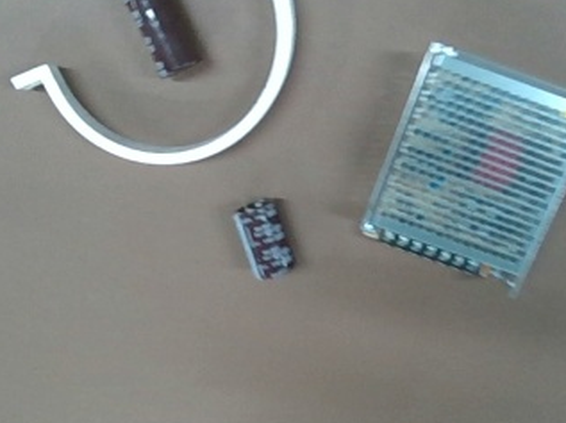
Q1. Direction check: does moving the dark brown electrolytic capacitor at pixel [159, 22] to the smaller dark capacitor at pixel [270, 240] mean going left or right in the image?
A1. right

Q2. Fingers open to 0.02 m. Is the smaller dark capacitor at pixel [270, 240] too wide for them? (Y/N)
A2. Y

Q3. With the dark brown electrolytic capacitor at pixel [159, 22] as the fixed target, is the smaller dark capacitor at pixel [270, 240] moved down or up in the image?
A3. up

